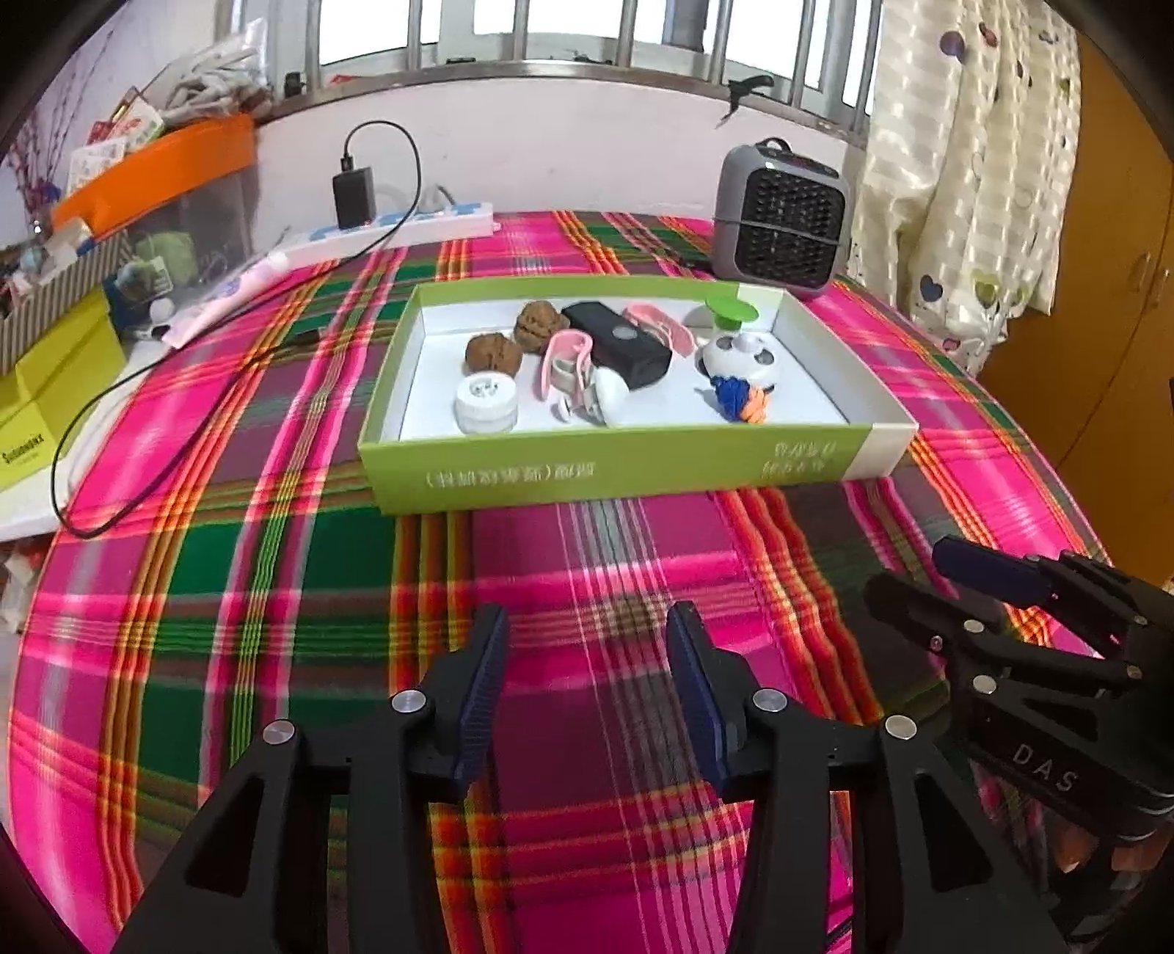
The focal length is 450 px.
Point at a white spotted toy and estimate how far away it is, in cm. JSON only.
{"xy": [738, 357], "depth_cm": 22.3}
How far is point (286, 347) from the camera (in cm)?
23.6
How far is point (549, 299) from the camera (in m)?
0.246
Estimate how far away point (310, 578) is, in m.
0.141
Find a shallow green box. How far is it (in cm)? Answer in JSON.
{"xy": [624, 470], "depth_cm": 16.0}
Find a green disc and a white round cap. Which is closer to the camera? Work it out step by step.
Green disc: at (731, 309), depth: about 23.9 cm
White round cap: at (485, 402), depth: about 17.7 cm
Depths: 17.7 < 23.9
Answer: white round cap
